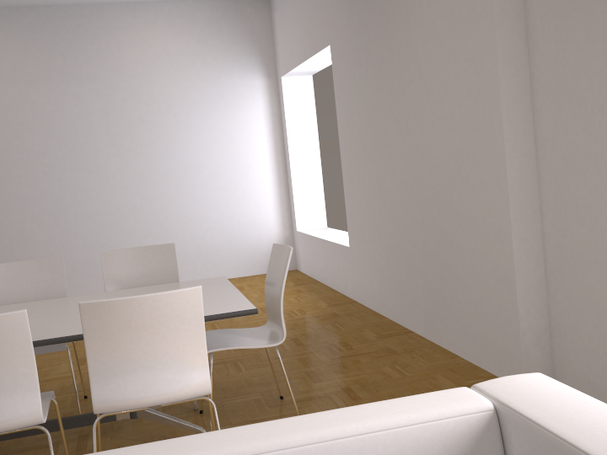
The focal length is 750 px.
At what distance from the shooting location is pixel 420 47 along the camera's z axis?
495 cm

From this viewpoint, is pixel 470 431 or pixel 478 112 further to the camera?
pixel 478 112

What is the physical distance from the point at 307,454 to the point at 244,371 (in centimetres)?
376

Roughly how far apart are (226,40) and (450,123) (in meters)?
5.33

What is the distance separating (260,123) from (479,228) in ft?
18.0

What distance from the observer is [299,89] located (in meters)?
9.35

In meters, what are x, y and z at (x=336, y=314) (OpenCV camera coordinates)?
(0.30, 0.78, 6.66)

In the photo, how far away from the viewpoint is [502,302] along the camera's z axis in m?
4.25

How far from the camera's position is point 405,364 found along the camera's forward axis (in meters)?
4.88

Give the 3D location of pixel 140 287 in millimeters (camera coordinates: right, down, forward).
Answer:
(-979, 362, 4542)

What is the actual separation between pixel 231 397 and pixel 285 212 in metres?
5.20

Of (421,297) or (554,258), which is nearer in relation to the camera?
(554,258)

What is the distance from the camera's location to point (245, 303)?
3.65m

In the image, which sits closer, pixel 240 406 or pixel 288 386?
pixel 288 386

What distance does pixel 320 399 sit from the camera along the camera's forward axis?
435 cm

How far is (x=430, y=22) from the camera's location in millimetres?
4746

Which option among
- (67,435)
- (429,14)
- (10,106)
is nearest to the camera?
(67,435)

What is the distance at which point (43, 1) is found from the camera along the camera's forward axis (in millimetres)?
8637

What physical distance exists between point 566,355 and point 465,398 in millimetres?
2676

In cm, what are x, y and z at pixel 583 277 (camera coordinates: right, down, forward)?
(142, 25, 374)

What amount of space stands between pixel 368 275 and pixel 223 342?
292 cm

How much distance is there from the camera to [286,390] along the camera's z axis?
4.60 meters

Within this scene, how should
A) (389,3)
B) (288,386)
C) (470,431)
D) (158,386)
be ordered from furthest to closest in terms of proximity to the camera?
(389,3) > (288,386) > (158,386) > (470,431)
